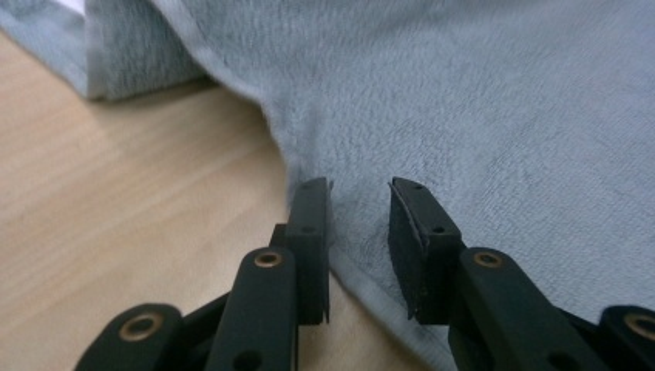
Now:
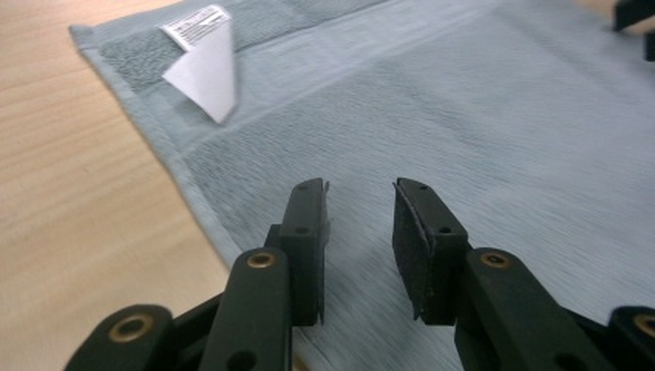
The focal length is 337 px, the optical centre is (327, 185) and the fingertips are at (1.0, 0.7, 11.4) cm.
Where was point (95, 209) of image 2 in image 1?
[90, 184]
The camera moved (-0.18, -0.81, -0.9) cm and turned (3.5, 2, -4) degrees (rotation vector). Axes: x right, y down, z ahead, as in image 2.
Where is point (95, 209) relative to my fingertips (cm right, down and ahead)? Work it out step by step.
Match in image 1: (90, 184)
Lens distortion: small
Corrected for the turn = (90, 184) rotated by (-3.5, -2, 4) degrees = (72, 187)
Disparity in x = 72 - 95 = -23 px
Pixels from centre = 72 - 327 = -255 px
Depth = (focal length × move right - pixels from centre × move ahead) / disparity = (337 × (-0.18) - (-255) × (-0.9)) / (-23) = (-60.66 - 229.5) / (-23) = -290.16 / (-23) = 12.6 cm
Right of the camera ≈ -8.8 cm
Down from the camera ≈ 0.9 cm
From the fingertips = (right, down, depth) - fingertips = (-8.8, 0.9, 12.6) - (1.0, 0.7, 11.4) = (-9.8, 0.2, 1.2) cm
Between the fingers? no
